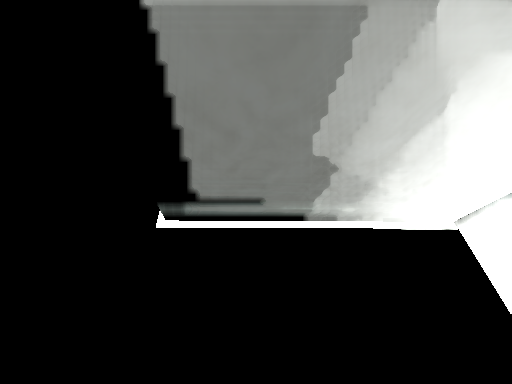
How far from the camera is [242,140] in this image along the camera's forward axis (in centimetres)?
152.9

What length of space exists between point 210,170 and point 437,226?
10.064 feet

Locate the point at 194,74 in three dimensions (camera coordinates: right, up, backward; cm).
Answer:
(-32.8, 62.7, -113.0)

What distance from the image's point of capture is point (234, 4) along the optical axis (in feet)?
2.944

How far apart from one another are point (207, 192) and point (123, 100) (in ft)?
3.388

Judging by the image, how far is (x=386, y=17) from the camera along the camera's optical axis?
956mm

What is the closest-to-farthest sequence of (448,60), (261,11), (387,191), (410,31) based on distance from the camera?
(261,11) → (410,31) → (448,60) → (387,191)

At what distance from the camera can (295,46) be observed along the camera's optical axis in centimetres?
103.9

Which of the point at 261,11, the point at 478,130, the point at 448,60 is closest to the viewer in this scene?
the point at 261,11

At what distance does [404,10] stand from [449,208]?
8.344 ft

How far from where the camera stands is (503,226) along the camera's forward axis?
2.366 m

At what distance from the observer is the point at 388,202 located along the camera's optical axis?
93.56 inches

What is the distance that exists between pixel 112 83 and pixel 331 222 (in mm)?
2542

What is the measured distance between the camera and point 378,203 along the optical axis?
238.6 centimetres

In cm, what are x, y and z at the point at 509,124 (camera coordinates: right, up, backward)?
(180.2, 48.0, -150.6)

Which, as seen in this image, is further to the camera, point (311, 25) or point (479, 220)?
point (479, 220)

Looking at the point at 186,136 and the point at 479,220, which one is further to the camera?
the point at 479,220

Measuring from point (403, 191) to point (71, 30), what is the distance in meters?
2.760

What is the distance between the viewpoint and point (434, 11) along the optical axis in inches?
37.22

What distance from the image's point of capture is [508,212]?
232.5 cm

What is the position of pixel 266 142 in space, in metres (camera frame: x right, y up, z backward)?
(0.077, 0.363, -1.554)

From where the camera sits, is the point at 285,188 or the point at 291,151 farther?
the point at 285,188

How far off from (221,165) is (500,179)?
2.712m
